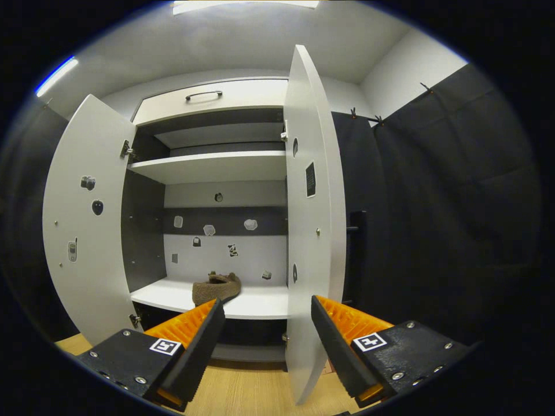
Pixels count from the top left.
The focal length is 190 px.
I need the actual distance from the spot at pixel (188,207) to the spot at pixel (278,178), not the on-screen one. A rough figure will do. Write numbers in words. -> three hundred eighty-two millimetres
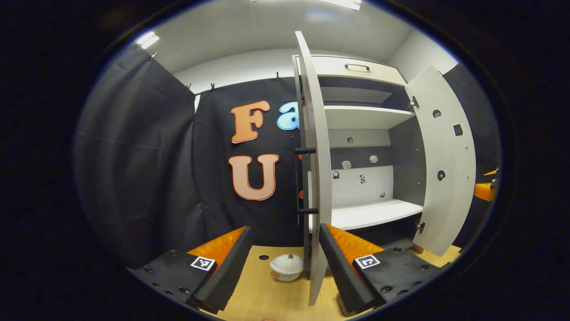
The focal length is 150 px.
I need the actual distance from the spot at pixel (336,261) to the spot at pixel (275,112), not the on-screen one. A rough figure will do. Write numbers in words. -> one thousand fifteen millimetres
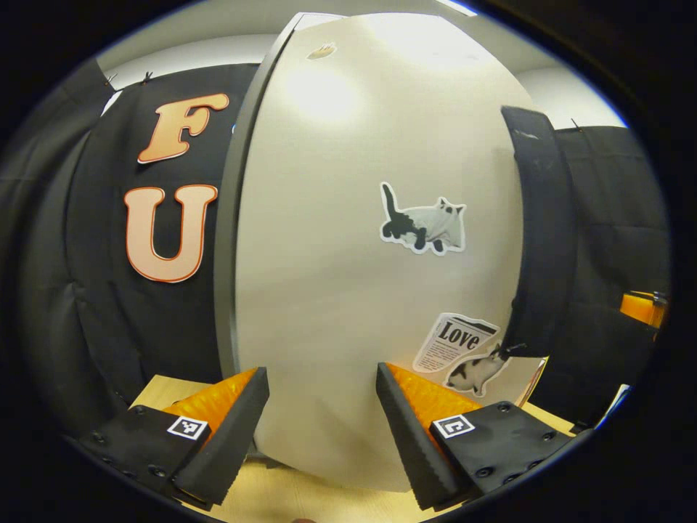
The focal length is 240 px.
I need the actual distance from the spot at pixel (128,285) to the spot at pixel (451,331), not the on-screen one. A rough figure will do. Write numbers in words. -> eight hundred seven millimetres
